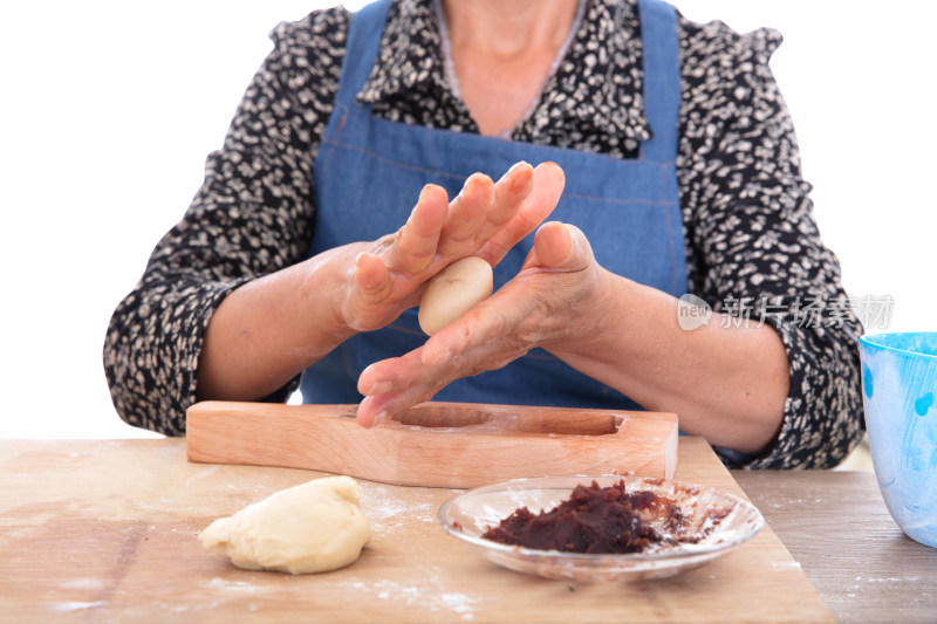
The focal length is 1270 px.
how big is the clear glass plate lengthwise
=> 200 millimetres
What is the depth value of the clear glass plate?
=> 736 millimetres
